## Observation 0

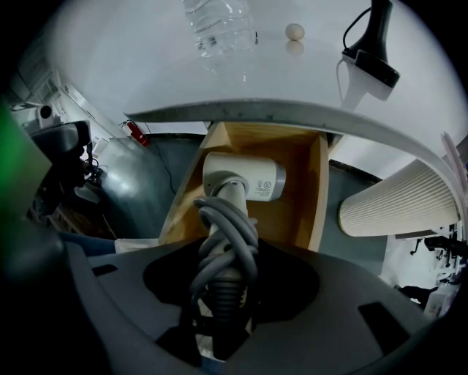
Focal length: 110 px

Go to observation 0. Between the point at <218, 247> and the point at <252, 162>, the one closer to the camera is the point at <218, 247>.
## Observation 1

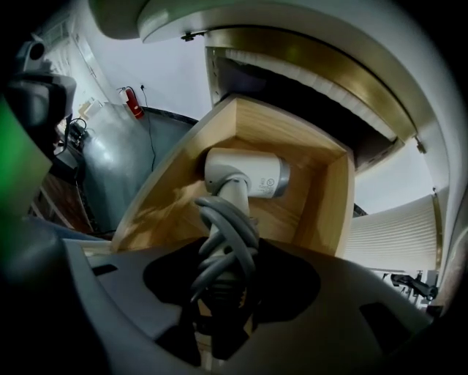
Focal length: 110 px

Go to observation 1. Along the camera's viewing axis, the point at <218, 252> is 3.0 inches out.
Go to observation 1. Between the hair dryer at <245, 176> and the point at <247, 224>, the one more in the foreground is the point at <247, 224>.
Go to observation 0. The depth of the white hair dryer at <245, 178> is 5.2 inches.
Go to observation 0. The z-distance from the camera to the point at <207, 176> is 5.2 inches.
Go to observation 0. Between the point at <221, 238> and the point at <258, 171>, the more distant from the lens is the point at <258, 171>.
